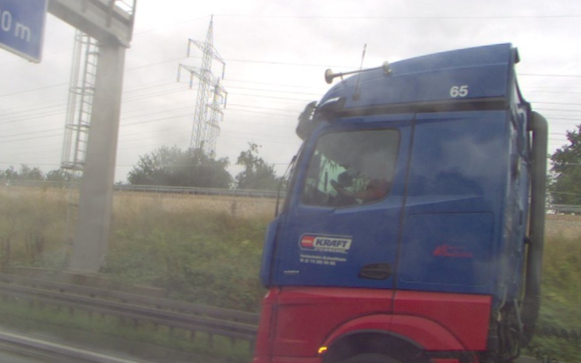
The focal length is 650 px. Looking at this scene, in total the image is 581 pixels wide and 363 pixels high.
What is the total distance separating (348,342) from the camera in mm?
5968

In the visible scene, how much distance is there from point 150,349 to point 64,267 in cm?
583

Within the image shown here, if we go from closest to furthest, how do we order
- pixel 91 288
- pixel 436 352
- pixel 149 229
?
1. pixel 436 352
2. pixel 91 288
3. pixel 149 229

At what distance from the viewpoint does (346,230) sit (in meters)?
6.15

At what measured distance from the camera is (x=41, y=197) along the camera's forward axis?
27317 mm

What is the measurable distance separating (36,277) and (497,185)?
15891mm

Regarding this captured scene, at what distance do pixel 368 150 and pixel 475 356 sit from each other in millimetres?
2006

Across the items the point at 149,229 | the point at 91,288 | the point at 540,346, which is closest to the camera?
the point at 540,346

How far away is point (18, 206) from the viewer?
2694 centimetres

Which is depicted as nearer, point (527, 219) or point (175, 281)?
point (527, 219)

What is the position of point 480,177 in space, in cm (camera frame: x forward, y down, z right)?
(575, -2, 157)

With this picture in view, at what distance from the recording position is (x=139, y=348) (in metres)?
13.7

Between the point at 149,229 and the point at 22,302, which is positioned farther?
the point at 149,229

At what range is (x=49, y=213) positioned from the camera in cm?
2568

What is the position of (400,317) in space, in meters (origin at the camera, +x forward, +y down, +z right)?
(5.77, 1.16, 0.96)

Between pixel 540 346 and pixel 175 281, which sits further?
pixel 175 281

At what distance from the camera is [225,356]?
41.5 ft

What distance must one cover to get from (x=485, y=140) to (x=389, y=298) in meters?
1.52

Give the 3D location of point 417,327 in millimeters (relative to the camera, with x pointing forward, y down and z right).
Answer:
(5717, 1220, 1093)

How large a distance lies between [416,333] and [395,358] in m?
0.28

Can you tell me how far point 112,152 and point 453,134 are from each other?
14.2 meters

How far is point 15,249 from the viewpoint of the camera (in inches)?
866

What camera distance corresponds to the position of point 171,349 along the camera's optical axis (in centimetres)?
1331
